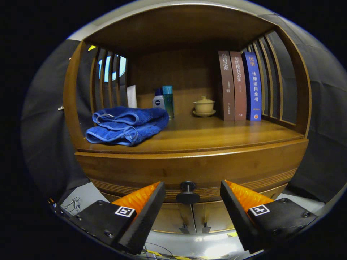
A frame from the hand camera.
depth reading for the point at <131, 113> ... 0.241 meters
the rumpled blue terry towel at <127, 125> depth value ... 0.238 meters
range offset the point at <144, 93> behind the point at <223, 56> ... 0.232 meters
camera depth of the countertop at <212, 135> ... 0.218 meters
sensor-to-point at <207, 94> distance ... 0.463 meters
depth to the point at <183, 94> ... 0.479 meters
the point at <222, 141> z-depth ... 0.184 meters
